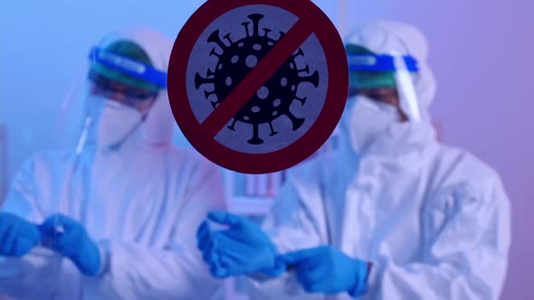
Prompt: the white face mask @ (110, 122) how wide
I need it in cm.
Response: 12.1 cm.

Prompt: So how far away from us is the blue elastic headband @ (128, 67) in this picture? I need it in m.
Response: 2.137 m.

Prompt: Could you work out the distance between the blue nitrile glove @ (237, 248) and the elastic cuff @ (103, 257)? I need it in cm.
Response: 32.4 cm.

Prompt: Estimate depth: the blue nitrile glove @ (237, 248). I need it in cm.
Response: 224.9 cm.

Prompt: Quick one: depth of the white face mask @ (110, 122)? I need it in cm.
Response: 226.9 cm.

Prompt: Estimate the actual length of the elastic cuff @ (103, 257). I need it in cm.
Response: 8.0 cm.

